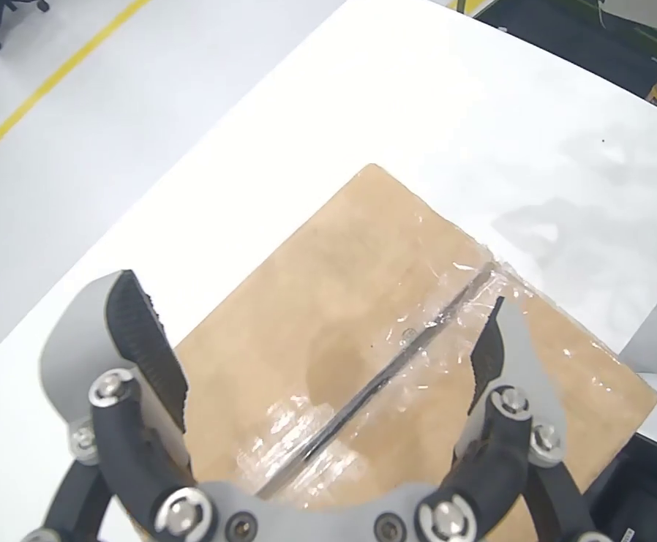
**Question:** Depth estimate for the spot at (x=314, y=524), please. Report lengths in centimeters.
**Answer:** 6 centimeters

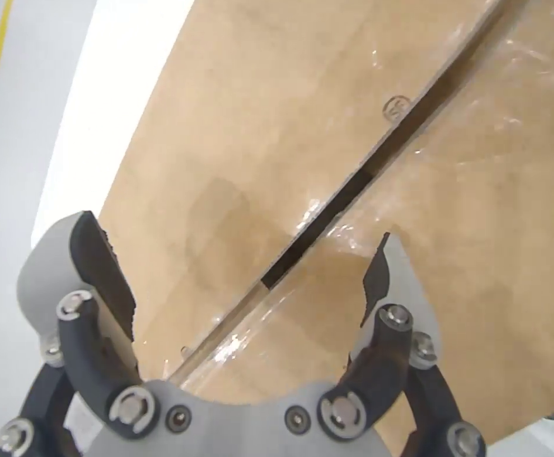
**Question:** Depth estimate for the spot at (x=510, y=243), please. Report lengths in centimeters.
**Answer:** 11 centimeters

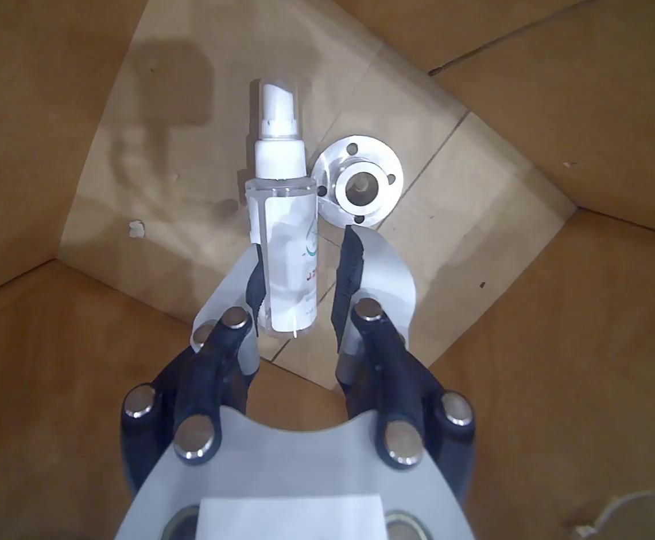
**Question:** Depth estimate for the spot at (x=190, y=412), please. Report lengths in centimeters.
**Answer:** 6 centimeters

